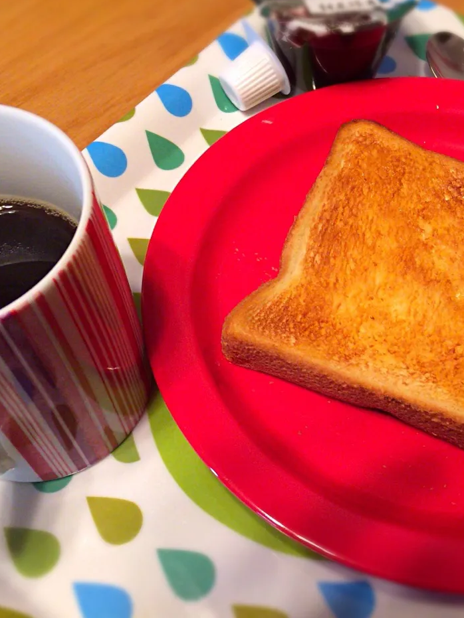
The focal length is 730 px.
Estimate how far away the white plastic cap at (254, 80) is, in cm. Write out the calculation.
Endpoints: (225, 93), (280, 61)
True size ≈ 3.0 cm
Size in the image = √((280 − 225)² + (93 − 61)²) = 64 px
Depth = focal length × true size / size in the image = 730 × 3.0 / 64 = 34.2 cm
